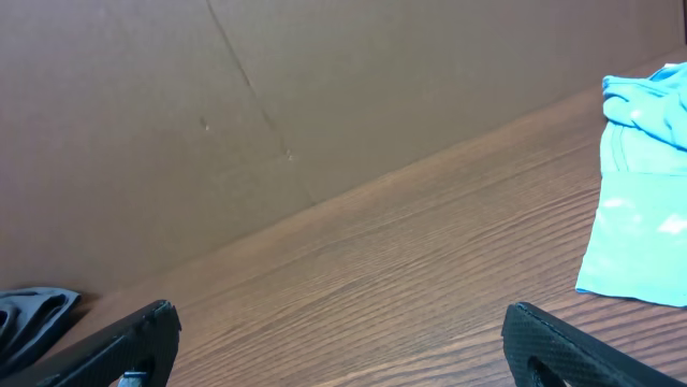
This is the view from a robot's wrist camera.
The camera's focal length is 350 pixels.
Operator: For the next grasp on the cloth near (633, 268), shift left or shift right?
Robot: Right.
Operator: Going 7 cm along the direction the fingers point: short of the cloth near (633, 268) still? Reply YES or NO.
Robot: YES.
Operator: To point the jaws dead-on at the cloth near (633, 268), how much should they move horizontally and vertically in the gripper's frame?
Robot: Right 23.1 cm, down 9.7 cm.
